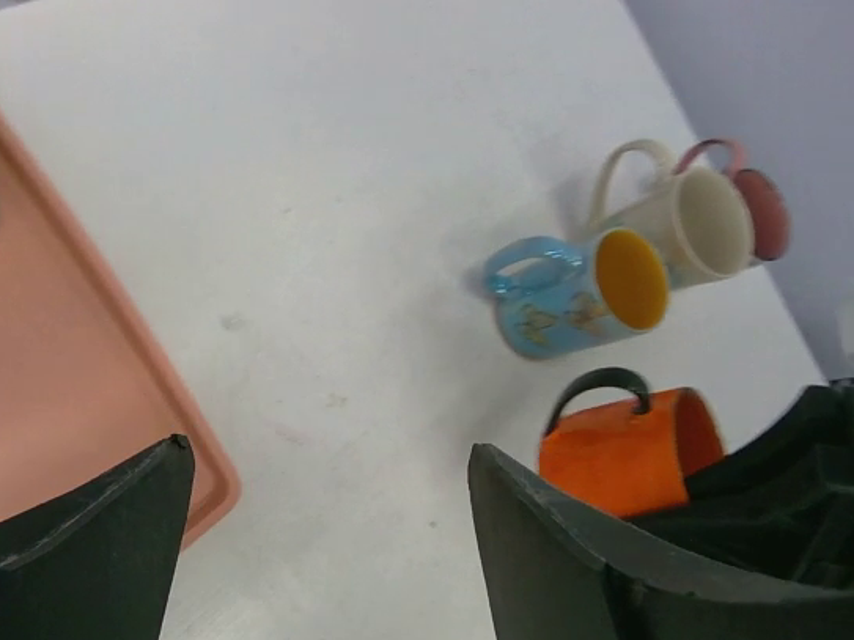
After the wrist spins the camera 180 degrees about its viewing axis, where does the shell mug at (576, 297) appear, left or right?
left
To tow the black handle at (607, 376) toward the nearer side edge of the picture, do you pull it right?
yes
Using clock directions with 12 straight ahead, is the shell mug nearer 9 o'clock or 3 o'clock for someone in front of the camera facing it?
9 o'clock
